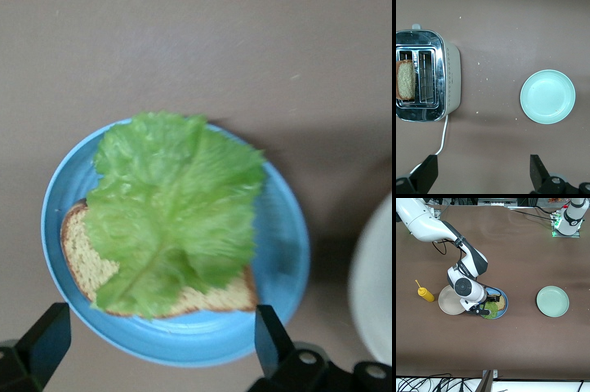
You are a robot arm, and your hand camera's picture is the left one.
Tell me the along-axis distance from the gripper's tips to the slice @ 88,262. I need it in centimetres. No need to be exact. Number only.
7
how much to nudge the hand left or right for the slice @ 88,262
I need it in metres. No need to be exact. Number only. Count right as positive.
-0.06
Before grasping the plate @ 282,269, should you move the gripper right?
Yep.
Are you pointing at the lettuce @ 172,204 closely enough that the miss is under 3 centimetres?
Nope.
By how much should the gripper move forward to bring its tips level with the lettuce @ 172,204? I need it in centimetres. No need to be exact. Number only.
4
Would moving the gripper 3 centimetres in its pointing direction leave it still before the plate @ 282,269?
Yep.
